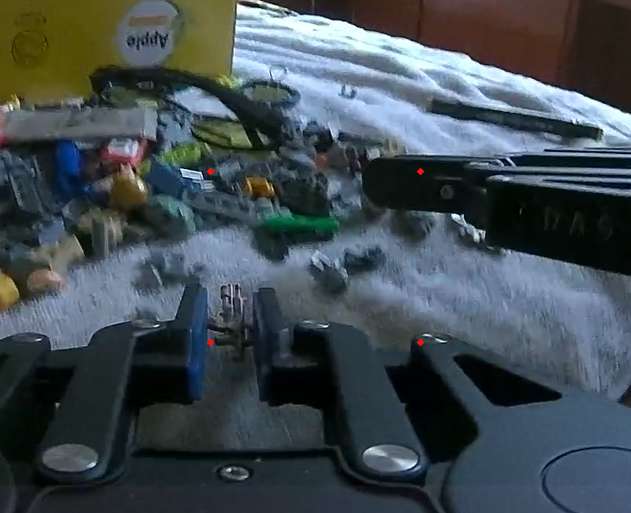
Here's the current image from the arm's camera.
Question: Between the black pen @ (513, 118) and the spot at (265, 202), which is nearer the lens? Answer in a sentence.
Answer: The spot at (265, 202) is closest.

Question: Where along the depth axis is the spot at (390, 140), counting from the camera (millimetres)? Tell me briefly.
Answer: Roughly 331 millimeters.

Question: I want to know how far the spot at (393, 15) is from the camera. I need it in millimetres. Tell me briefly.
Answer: 1671 millimeters from the camera.

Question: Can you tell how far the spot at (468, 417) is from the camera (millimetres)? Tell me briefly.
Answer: Estimated at 76 millimeters.

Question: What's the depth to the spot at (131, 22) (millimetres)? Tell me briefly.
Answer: About 356 millimeters.

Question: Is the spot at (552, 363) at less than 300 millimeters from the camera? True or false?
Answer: true

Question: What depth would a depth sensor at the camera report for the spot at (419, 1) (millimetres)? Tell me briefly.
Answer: Around 1579 millimeters.

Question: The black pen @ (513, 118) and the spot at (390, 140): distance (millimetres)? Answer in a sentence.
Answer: My estimate is 145 millimeters.

